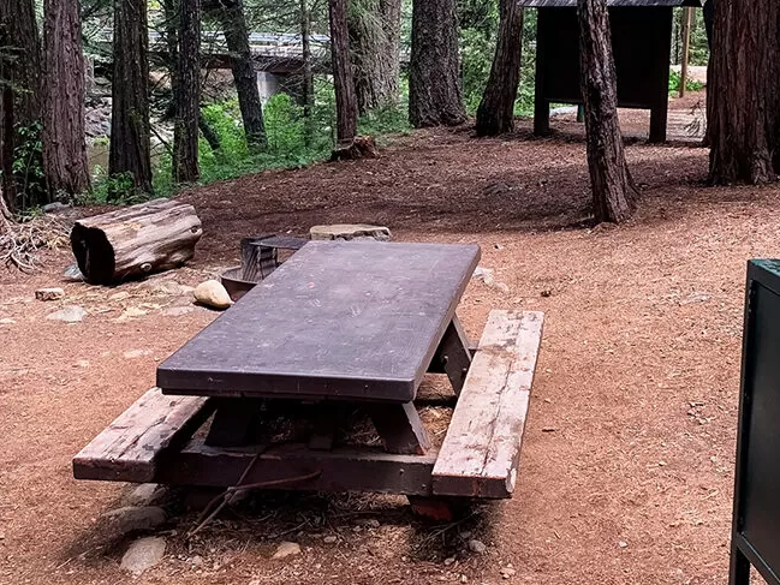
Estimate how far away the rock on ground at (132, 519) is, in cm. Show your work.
Edge pixels: (98, 527), (166, 513)
Real size ≈ 27.6 cm
Apparent size = √((166 - 98)² + (527 - 513)²) = 69 px
Focal length ≈ 980 px
Distance from the camera = focal length × real size / apparent size = 980 × 27.6 / 69 = 392.0 cm
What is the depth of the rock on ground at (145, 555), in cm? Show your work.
Edge pixels: (120, 567), (165, 539)
Real size ≈ 19.6 cm
Apparent size = √((165 - 120)² + (567 - 539)²) = 53 px
Distance from the camera = focal length × real size / apparent size = 980 × 19.6 / 53 = 362.4 cm
